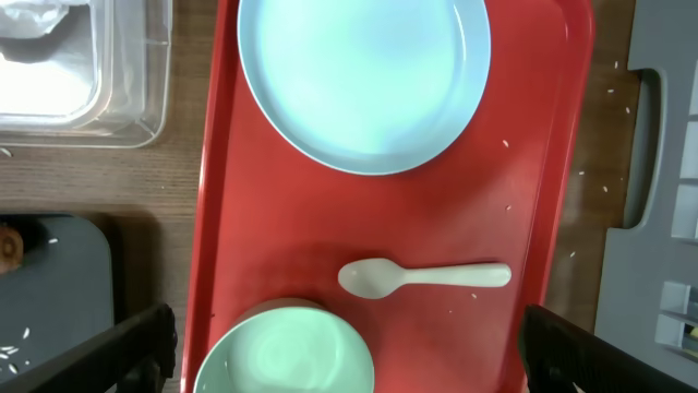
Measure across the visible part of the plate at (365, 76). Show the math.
Actual size ≈ 17.3 cm
Edge pixels: (250, 87), (483, 87)
Size in the image = 483 - 250 = 233 px
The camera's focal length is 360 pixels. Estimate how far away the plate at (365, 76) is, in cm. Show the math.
Depth = focal length * actual size / size in the image = 360 * 17.3 / 233 = 26.7 cm
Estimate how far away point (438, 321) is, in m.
0.31
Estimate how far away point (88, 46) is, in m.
0.21
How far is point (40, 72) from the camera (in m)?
0.21
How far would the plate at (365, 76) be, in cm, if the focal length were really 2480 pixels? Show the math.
Depth = focal length * actual size / size in the image = 2480 * 17.3 / 233 = 184.1 cm
